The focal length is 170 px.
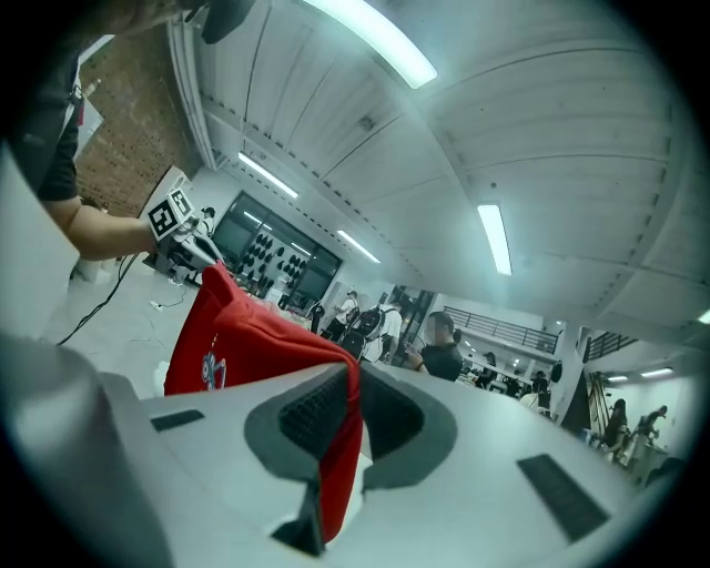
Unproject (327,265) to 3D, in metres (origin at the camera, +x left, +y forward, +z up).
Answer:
(0.789, 5.217, 0.502)

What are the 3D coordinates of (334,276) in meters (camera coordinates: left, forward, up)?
(0.586, 5.298, 0.154)

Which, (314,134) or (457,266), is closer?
(314,134)

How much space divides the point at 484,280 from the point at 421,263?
1.345 meters

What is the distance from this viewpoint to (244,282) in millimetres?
3969

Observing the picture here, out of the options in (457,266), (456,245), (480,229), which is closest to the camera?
(480,229)

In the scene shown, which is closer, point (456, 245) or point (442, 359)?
point (442, 359)

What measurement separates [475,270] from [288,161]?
11.741 ft

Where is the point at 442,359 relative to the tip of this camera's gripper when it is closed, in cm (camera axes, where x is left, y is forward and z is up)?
(-61.6, 89.7, -48.3)

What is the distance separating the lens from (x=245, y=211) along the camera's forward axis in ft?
12.218

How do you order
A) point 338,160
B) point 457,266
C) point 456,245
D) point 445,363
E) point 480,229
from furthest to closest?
1. point 457,266
2. point 456,245
3. point 338,160
4. point 480,229
5. point 445,363

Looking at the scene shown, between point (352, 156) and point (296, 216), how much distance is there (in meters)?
2.930

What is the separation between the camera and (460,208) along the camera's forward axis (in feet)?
5.352

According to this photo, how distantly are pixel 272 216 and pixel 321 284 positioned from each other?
7.988 ft

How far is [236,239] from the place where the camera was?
3.724 meters

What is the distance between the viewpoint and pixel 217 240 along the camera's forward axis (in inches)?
136.00

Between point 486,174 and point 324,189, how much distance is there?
2.269 metres

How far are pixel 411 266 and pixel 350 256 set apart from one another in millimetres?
2071

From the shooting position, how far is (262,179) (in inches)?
128.72

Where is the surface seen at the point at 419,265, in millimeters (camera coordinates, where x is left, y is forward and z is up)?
(-1532, 3662, 364)

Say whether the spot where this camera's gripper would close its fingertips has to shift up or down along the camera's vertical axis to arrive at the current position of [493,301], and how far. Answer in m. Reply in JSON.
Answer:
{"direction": "down", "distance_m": 0.385}

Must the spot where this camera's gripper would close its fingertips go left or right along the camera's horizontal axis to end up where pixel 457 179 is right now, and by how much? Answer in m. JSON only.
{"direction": "right", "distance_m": 0.920}

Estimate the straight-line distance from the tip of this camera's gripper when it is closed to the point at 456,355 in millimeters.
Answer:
1245

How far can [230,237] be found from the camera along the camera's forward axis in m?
3.627

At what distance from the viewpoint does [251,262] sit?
400.8 cm

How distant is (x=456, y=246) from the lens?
233.5 centimetres

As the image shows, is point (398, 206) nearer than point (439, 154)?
No
